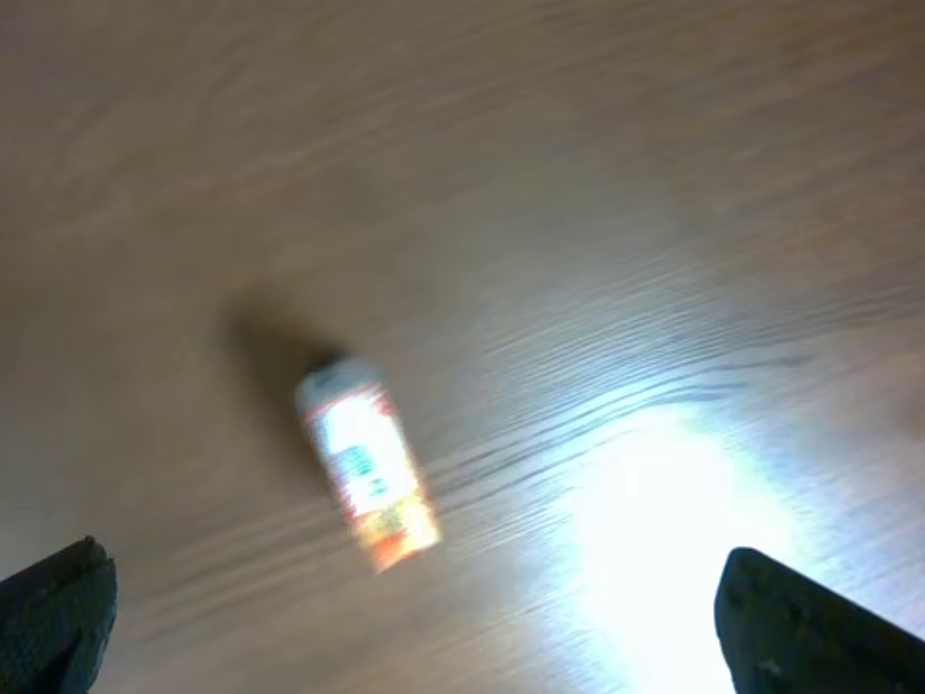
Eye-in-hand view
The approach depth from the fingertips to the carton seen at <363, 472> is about 12.2 cm.
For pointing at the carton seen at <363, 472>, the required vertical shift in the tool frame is down.
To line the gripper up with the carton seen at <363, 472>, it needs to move 1.9 cm to the left.
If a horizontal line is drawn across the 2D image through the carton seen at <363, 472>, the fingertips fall below it.
